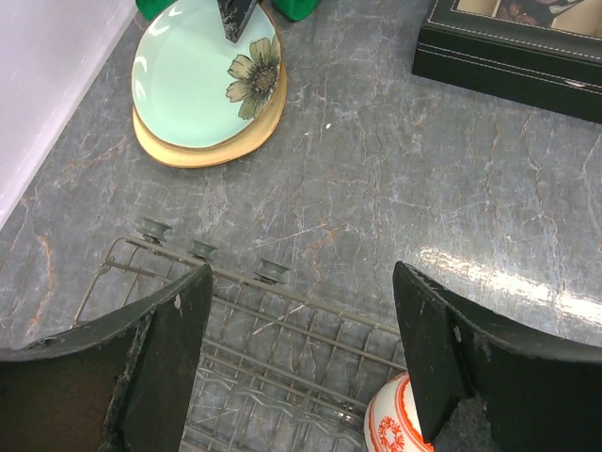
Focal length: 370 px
Q: Would a gripper nudging the pale green plate at (201,87) straight to the image's closest side edge push it right or left?
A: left
Q: Laying a cloth over one half of the frame, right or left, which half leaves the pale green plate at (201,87) covered?
A: left
